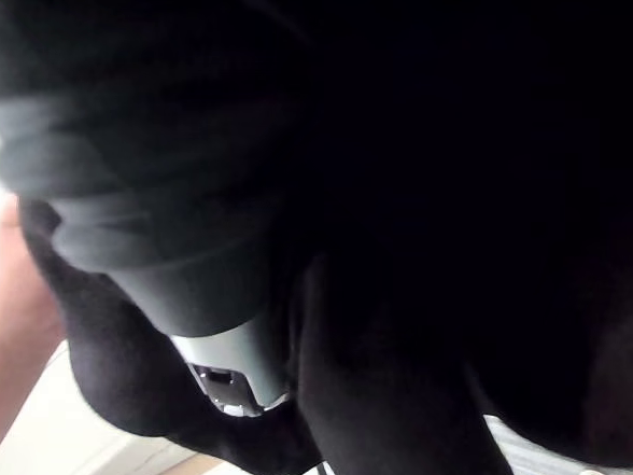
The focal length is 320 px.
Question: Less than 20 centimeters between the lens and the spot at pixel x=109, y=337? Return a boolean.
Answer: True

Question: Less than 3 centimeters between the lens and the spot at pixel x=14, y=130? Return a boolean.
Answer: False

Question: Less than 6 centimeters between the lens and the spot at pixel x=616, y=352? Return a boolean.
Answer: False

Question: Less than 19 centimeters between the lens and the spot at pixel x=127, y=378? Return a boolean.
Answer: True

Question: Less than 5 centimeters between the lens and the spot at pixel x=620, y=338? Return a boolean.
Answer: False

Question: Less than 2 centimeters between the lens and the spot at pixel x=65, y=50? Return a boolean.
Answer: False

